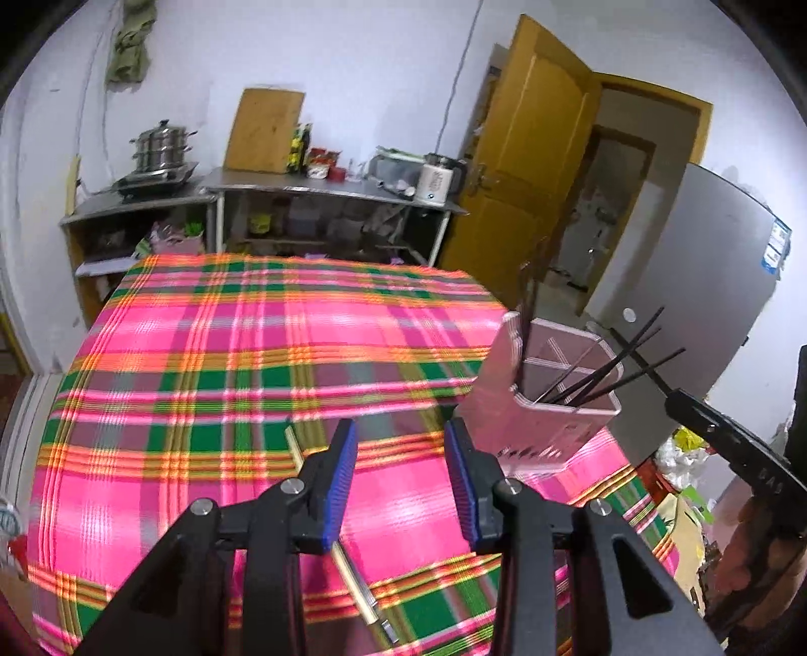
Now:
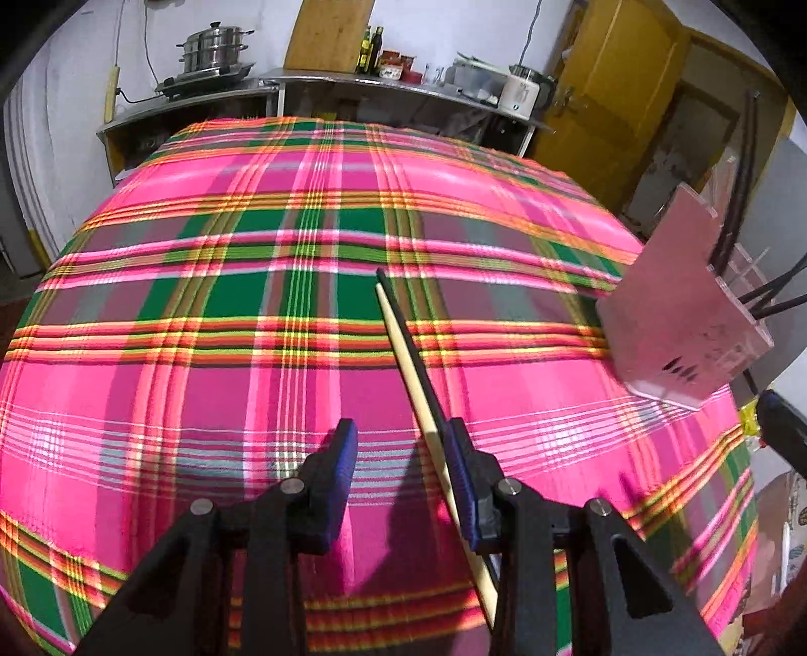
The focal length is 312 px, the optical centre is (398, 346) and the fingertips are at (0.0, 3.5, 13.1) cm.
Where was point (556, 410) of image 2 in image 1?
[401, 495]
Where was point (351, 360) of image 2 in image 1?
[274, 476]
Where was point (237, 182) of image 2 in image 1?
[191, 341]
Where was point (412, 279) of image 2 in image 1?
[307, 421]
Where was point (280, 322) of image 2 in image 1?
[234, 454]
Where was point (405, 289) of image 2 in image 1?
[303, 428]
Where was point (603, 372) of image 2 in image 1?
[446, 464]
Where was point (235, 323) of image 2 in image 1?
[209, 455]
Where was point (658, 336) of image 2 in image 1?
[496, 430]
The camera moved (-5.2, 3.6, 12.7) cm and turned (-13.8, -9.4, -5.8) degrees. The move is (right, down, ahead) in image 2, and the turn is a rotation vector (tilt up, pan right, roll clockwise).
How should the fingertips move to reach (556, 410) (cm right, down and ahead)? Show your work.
In image 1: (401, 495)
Lens distortion: too large to triangulate
Depth by eye: about 15.7 cm
Right of the camera: about 8.9 cm
Down from the camera: about 3.6 cm
Offset = (right, down, depth) - fingertips = (8.9, 3.6, 15.7) - (0.0, 3.5, 13.1) = (8.9, 0.1, 2.6) cm
Between the fingers? no
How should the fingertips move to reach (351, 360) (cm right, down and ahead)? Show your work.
In image 1: (274, 476)
Lens distortion: too large to triangulate
Depth by eye: about 15.1 cm
Right of the camera = (x - centre x) * depth / focal length = (351 - 398) * 15.1 / 312 = -2.3 cm
Down from the camera = (y - centre y) * depth / focal length = (360 - 346) * 15.1 / 312 = 0.7 cm
Offset = (right, down, depth) - fingertips = (-2.3, 0.7, 15.1) - (0.0, 3.5, 13.1) = (-2.3, -2.8, 2.0) cm
Between the fingers? no
